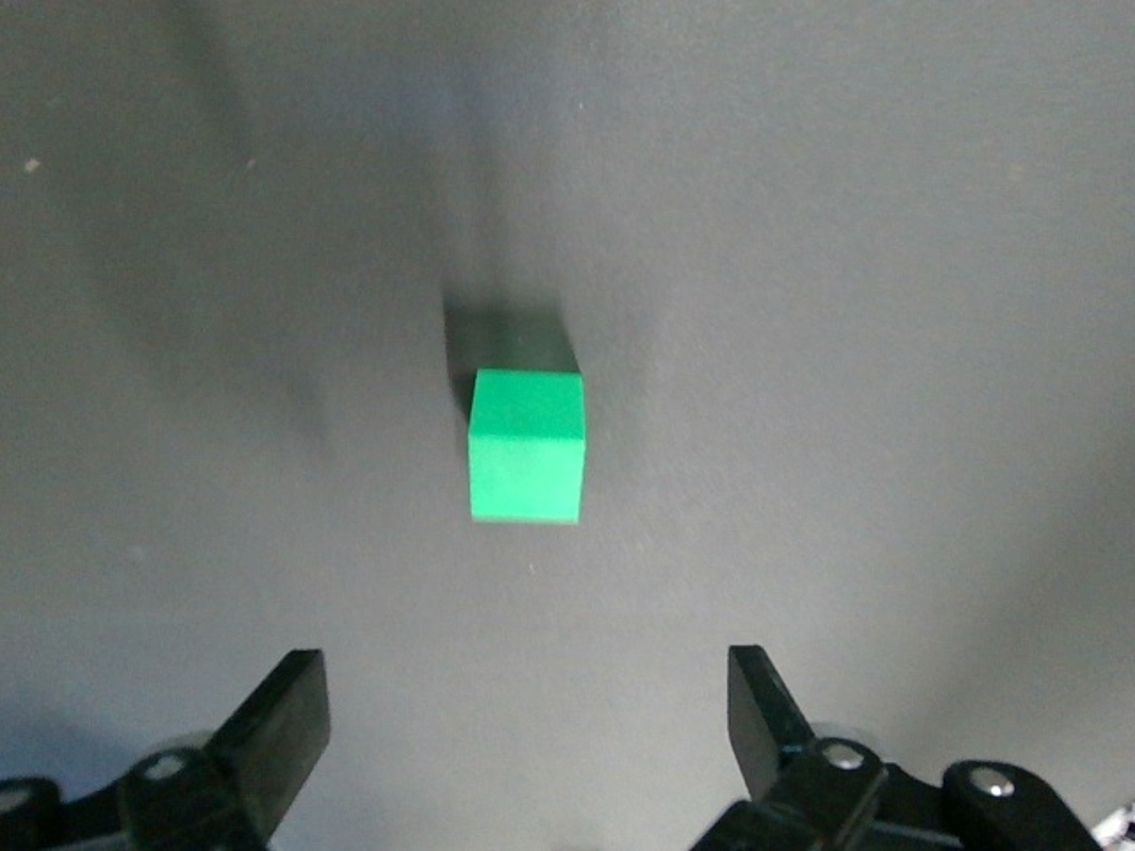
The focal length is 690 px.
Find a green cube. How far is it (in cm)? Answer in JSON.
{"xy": [525, 421], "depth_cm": 20.7}
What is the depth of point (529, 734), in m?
0.382
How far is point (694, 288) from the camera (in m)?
0.207
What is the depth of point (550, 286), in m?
0.206
